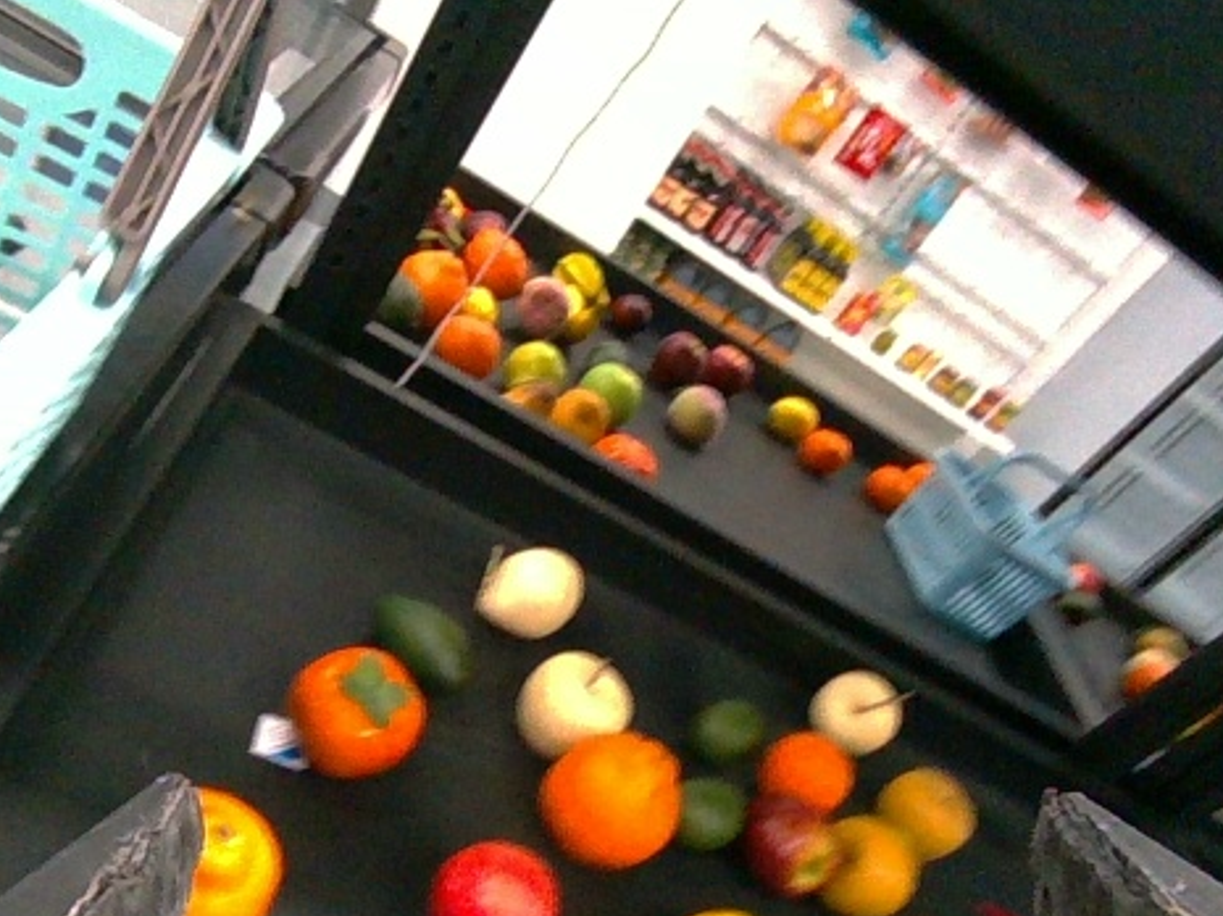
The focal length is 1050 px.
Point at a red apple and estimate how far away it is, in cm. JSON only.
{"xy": [790, 843], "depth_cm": 83.5}
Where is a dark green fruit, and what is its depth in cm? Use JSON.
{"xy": [432, 646], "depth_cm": 77.3}
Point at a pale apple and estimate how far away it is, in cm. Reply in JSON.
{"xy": [572, 698], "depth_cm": 79.5}
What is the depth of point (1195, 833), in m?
1.259
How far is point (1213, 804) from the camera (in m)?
1.239
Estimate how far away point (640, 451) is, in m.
1.227
